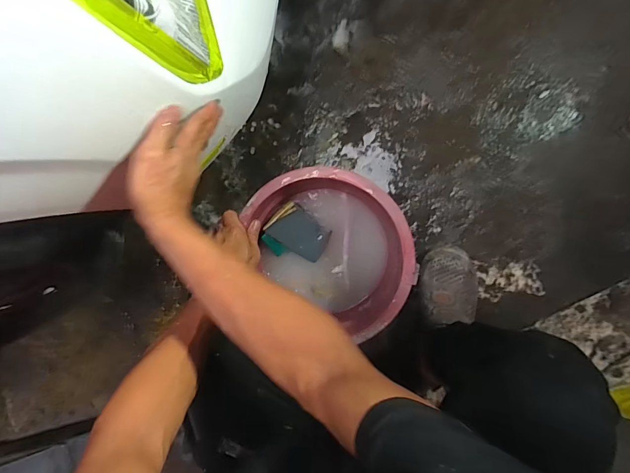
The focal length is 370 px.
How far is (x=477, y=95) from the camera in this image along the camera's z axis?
0.714 m

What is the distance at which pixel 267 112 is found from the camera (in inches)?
29.88

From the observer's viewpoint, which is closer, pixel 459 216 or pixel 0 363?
pixel 459 216

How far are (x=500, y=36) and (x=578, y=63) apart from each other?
148mm

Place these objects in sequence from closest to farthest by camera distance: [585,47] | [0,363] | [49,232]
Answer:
[49,232], [585,47], [0,363]

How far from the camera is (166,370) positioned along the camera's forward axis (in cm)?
38.2

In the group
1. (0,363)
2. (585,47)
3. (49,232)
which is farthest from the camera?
(0,363)

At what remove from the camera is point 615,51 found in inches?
26.61

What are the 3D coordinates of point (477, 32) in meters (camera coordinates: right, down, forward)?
(0.307, -0.387, 0.706)

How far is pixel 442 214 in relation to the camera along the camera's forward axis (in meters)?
0.741

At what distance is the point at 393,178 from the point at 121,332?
693 millimetres

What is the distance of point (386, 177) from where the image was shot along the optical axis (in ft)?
2.451

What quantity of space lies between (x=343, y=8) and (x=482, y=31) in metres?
0.271

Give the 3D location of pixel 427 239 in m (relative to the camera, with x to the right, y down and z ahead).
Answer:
(0.226, 0.007, 0.745)

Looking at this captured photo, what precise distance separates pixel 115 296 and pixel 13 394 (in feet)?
1.169

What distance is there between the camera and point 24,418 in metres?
0.850

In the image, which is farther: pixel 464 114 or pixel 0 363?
pixel 0 363

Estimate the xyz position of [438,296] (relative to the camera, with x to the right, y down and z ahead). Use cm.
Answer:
(23.1, 11.2, 69.3)

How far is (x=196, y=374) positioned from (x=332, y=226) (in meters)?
0.332

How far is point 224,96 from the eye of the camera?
1.467ft

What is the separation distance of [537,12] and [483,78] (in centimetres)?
14.2

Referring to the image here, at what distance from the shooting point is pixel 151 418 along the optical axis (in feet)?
1.147

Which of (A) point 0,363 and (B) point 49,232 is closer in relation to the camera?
(B) point 49,232
